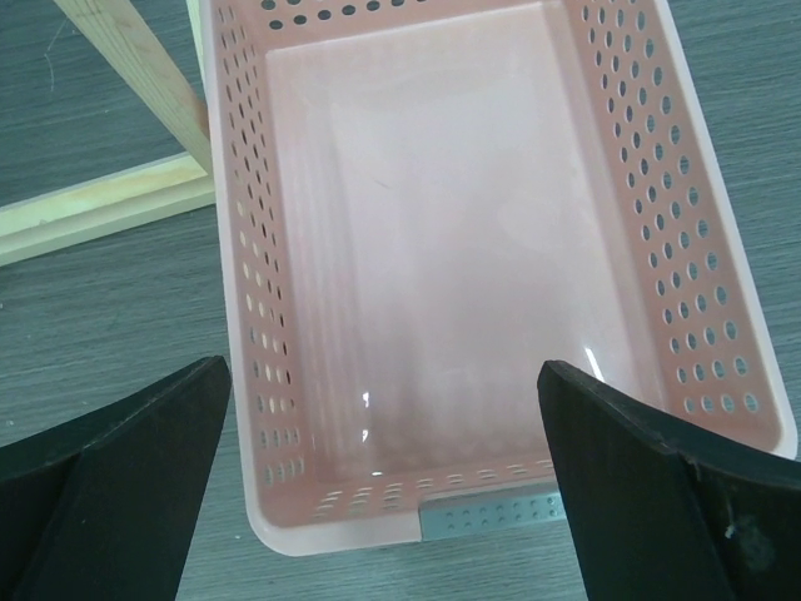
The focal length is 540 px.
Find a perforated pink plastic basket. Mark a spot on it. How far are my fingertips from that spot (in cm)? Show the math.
Where the fingertips would meet: pixel (379, 373), depth ≈ 14.9 cm
Perforated pink plastic basket: pixel (479, 226), depth ≈ 30.9 cm
Forward = object depth − fingertip depth = 30.9 − 14.9 = 16.0 cm
Right of the fingertips ≈ 5.4 cm
Down from the fingertips ≈ -6.5 cm
Total distance = √(forward² + right² + down²) = √(16.0² + 5.4² + (-6.5)²) = 18.1 cm
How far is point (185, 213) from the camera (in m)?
0.325
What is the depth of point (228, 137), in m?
0.249
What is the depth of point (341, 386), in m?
0.295
